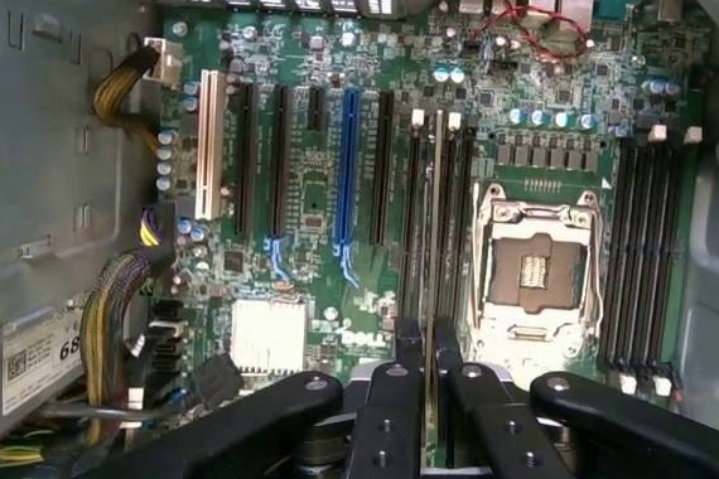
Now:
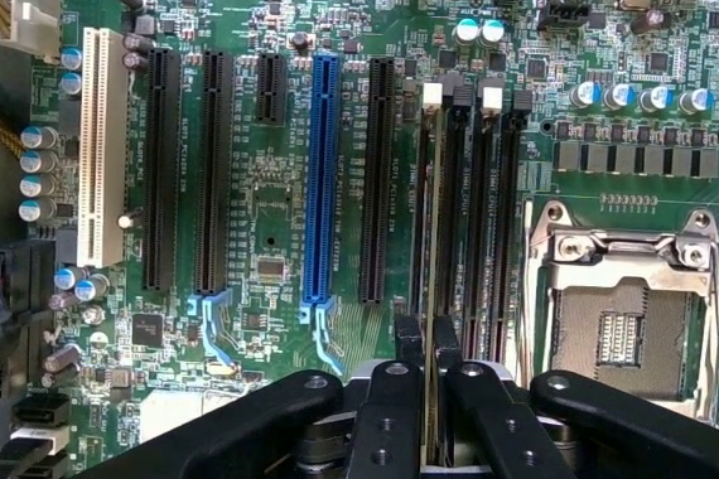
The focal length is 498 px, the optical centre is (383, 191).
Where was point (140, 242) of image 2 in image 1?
[231, 205]
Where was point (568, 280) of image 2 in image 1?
[502, 233]
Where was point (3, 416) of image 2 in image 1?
[143, 314]
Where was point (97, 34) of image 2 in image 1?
[210, 74]
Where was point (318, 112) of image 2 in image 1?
[347, 125]
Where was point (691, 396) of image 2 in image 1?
[578, 307]
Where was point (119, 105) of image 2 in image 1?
[220, 118]
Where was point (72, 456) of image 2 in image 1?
[185, 340]
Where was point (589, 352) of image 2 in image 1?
[515, 279]
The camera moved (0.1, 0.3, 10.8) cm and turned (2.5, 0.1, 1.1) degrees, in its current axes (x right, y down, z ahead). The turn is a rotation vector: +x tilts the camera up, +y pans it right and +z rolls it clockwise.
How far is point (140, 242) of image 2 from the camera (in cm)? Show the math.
In image 1: (231, 205)
Lens distortion: small
With the camera's turn undone = (231, 205) rotated by (-2.5, -0.1, -1.1) degrees = (230, 230)
Shift in x = 230 − 140 = 90 px
Pixels from centre = 230 − 383 = -153 px
Depth = (focal length × move right − pixels from centre × move ahead) / shift = (498 × 0.1 − (-153) × 10.8) / 90 = (49.8 − (-1652.4)) / 90 = 1702.2 / 90 = 18.9 cm
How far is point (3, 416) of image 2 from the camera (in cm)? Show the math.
In image 1: (143, 314)
Lens distortion: small
With the camera's turn undone = (143, 314) rotated by (-2.5, -0.1, -1.1) degrees = (142, 342)
Shift in x = 142 − 3 = 139 px
Pixels from centre = 142 − 383 = -241 px
Depth = (focal length × move right − pixels from centre × move ahead) / shift = (498 × 0.1 − (-241) × 10.8) / 139 = (49.8 − (-2602.8)) / 139 = 2652.6 / 139 = 19.1 cm
